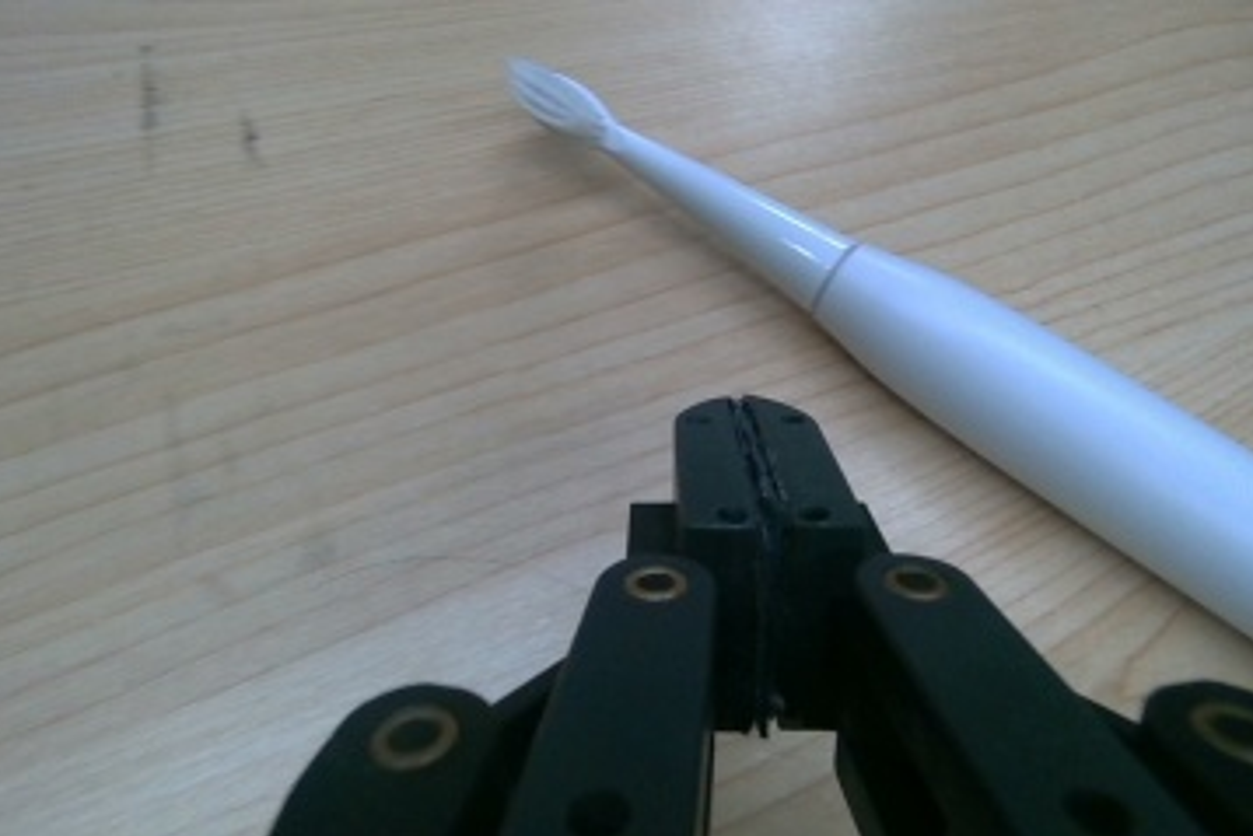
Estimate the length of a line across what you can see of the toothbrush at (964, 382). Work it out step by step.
Real size: about 2.5 cm
Opposite edges: (936, 425), (1014, 309)
Size in the image = sqrt((1014 - 936)^2 + (425 - 309)^2) = 140 px
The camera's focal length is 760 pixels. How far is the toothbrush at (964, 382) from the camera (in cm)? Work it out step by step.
Depth = focal length * real size / size in the image = 760 * 2.5 / 140 = 13.6 cm
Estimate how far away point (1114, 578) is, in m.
0.132
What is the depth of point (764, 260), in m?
0.150
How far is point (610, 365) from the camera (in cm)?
14.7
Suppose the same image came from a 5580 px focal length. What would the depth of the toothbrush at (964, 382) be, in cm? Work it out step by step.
Depth = focal length * real size / size in the image = 5580 * 2.5 / 140 = 99.6 cm
